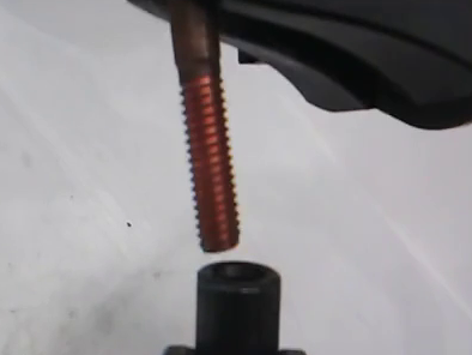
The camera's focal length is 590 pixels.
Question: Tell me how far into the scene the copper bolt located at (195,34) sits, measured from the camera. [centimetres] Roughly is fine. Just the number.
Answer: 10

